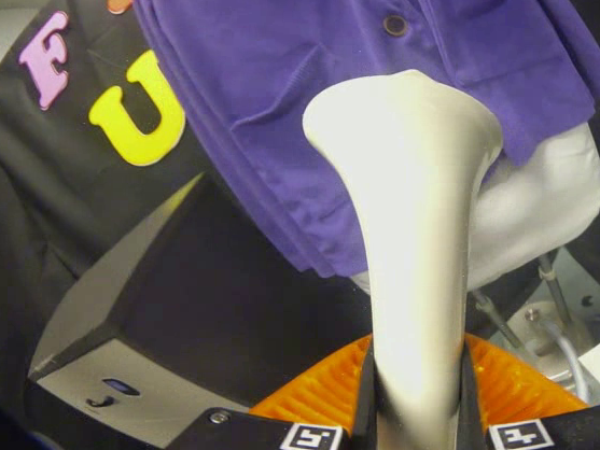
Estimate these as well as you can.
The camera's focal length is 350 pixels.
Operator: If I'm looking through this camera, how far away is point [179, 256]?
Robot: 34.7 centimetres
Operator: If I'm looking through this camera, how far away is the white undershirt seen at [544, 202]?
Robot: 29.6 centimetres
Operator: If I'm looking through this camera, how far away is point [167, 304]?
Robot: 29.5 centimetres
Operator: If I'm looking through this camera, how far away is point [433, 62]?
Robot: 24.7 centimetres
Operator: If I'm looking through this camera, how far away is the cream-white garment steamer seen at [410, 251]?
Robot: 11.7 centimetres
